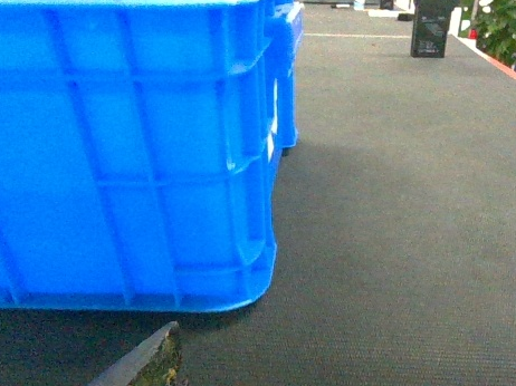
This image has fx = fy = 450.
### Is the blue crate @ 126,98 left or right of the gripper, and by how much?
98 mm left

### Along the viewing direction, how far away is the blue crate @ 126,98?
200 mm

